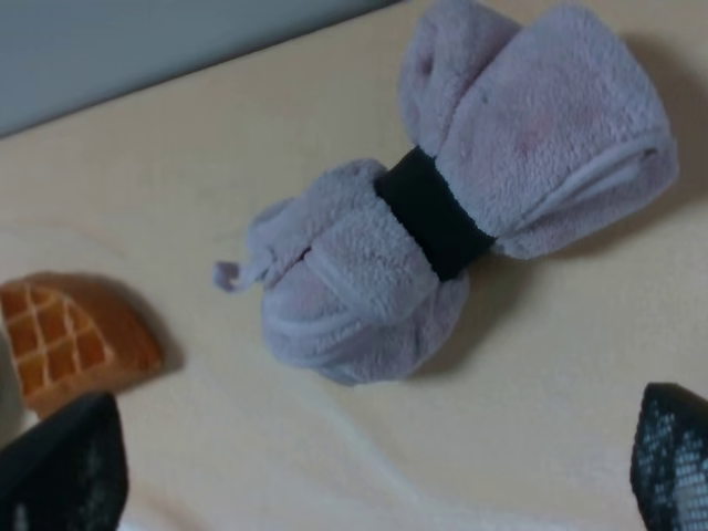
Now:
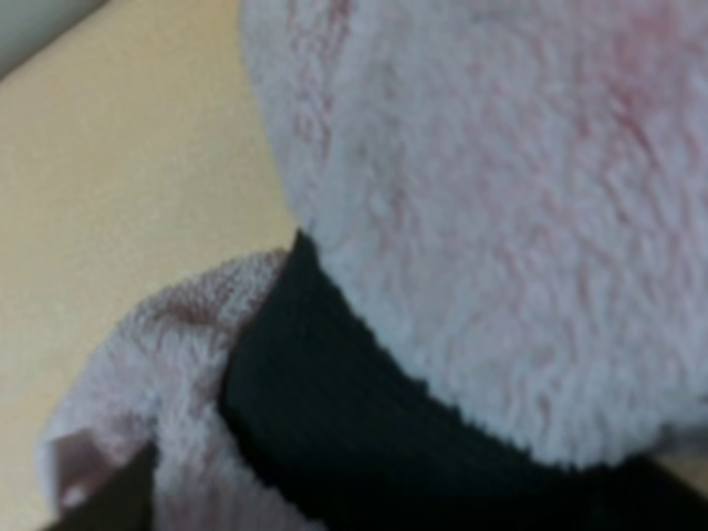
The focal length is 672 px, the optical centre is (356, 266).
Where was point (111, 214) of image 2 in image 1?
[298, 118]
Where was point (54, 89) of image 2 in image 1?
[286, 59]
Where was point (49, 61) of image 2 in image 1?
[286, 46]
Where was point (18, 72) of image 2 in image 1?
[269, 48]
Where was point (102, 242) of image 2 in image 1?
[290, 130]
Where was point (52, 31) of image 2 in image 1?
[292, 34]
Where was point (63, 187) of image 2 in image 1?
[278, 103]
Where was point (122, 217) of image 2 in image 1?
[303, 120]
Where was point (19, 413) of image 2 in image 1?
[226, 203]
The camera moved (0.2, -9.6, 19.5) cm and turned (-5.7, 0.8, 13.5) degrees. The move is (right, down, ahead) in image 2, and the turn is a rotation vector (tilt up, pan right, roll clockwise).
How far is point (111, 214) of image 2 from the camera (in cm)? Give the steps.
In image 1: (298, 118)
Lens distortion: small
Corrected for the turn = (298, 118) rotated by (5.7, -0.8, -13.5) degrees = (245, 66)
Parallax in y = 66 - 214 = -148 px
Pixels from centre = 66 - 266 = -200 px
Depth = (focal length * move down - pixels from centre * move ahead) / parallax = (672 * (-9.6) - (-200) * 19.5) / (-148) = (-6451.2 - (-3900)) / (-148) = -2551.2 / (-148) = 17.2 cm
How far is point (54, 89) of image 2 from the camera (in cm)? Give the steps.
In image 1: (286, 59)
Lens distortion: small
Corrected for the turn = (286, 59) rotated by (5.7, -0.8, -13.5) degrees = (218, 8)
Parallax in x = 218 - 54 = 164 px
Pixels from centre = 218 - 356 = -138 px
Depth = (focal length * move right - pixels from centre * move ahead) / parallax = (672 * 0.2 - (-138) * 19.5) / 164 = (134.4 - (-2691)) / 164 = 2825.4 / 164 = 17.2 cm
